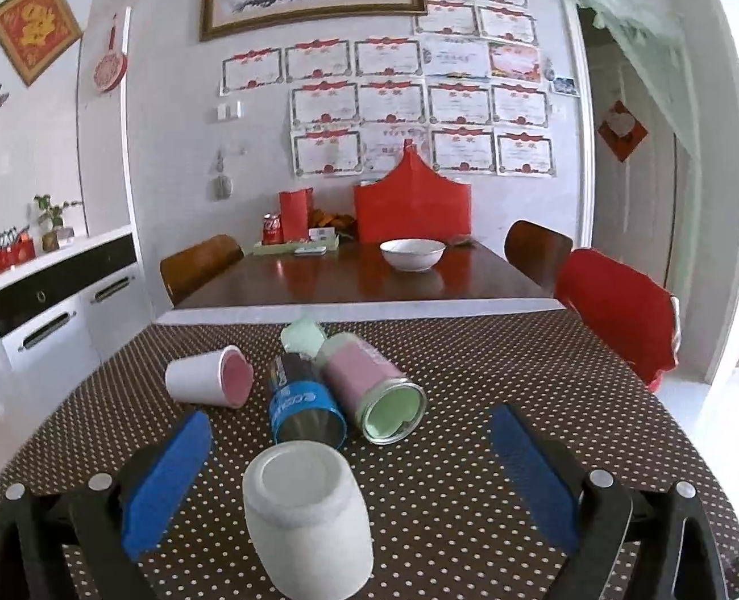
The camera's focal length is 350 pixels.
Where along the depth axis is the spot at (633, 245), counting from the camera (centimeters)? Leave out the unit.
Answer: 178.6
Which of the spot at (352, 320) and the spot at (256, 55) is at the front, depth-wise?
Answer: spot at (352, 320)
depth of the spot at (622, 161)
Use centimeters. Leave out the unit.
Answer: 170.7
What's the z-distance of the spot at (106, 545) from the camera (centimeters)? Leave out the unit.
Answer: 4.1
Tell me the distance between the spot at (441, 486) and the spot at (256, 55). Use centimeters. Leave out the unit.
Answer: 161.0
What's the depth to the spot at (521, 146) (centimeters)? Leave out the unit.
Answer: 128.5
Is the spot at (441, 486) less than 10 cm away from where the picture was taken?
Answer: no
